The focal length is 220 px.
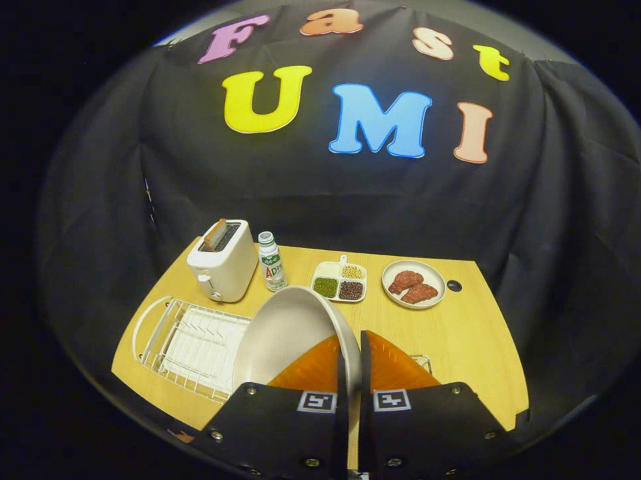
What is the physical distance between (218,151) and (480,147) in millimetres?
979

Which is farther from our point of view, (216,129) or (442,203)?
(442,203)

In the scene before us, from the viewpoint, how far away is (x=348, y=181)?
744mm

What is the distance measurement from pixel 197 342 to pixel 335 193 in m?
0.69

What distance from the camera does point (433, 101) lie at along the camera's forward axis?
535mm

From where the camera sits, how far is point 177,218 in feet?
2.70

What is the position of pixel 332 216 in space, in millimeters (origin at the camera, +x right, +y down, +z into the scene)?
(45, -103, 826)

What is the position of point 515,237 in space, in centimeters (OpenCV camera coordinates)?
(87.5, -2.5, 70.5)

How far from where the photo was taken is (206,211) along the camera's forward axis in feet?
2.66

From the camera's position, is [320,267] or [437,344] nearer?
[437,344]

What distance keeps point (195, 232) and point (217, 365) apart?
2.245ft

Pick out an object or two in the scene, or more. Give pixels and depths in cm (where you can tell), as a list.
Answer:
- white wire dish rack [191, 343]
- white toaster [223, 263]: 48.4 cm
- table [478, 347]: 38.4 cm
- pale grey plate [284, 333]: 21.9 cm
- wire basket [421, 363]
- small bottle [271, 261]: 52.9 cm

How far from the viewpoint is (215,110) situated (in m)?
0.57

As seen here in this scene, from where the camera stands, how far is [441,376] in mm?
339

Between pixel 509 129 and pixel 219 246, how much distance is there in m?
1.14

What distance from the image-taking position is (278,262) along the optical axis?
0.55 meters

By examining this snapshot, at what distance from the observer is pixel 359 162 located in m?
0.70

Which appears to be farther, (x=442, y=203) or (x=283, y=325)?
(x=442, y=203)
